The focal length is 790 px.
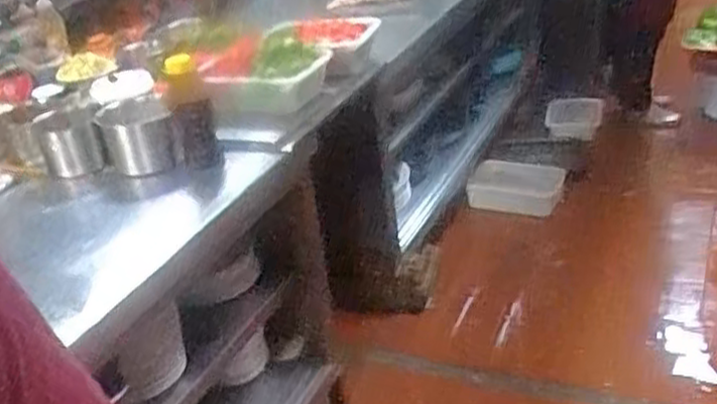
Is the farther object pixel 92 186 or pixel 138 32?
pixel 138 32

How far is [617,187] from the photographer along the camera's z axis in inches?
28.29

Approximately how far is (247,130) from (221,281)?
0.300 metres

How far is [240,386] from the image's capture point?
1.674 m

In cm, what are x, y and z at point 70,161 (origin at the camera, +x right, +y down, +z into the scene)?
(-54.7, -7.7, 150.0)

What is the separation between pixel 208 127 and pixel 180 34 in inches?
32.18

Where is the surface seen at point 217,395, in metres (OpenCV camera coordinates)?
(-0.303, 0.414, 1.693)

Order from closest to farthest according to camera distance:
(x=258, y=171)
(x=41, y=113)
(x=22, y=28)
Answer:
(x=258, y=171) < (x=41, y=113) < (x=22, y=28)

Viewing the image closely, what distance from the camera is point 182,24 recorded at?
7.090 feet

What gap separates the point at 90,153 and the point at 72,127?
0.275ft

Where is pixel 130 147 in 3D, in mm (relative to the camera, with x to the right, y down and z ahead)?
(-419, -99, 1453)

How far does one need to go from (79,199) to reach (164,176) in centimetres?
19.4

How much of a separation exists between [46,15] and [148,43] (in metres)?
0.288

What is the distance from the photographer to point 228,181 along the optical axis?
1.435m

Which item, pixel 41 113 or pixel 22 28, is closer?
pixel 41 113

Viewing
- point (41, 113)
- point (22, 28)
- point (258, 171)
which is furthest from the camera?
point (22, 28)

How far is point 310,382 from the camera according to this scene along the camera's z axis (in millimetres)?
1601

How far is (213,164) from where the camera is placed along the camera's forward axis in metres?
1.411

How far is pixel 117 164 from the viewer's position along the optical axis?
4.793ft

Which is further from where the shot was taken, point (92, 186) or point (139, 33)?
point (139, 33)

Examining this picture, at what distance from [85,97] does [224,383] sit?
66.1 cm

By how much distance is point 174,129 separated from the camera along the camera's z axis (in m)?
1.439

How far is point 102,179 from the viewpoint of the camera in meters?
1.458
